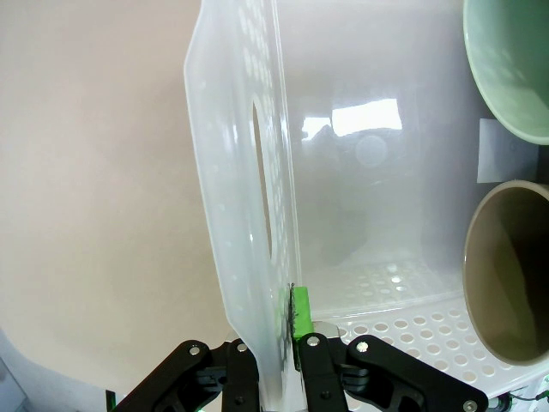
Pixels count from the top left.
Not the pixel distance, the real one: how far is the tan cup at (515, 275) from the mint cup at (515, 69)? 14.1 centimeters
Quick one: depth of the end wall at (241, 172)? 7.4 centimeters
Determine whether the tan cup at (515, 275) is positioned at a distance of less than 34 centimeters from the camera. yes
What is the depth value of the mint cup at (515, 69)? 14.5 centimeters
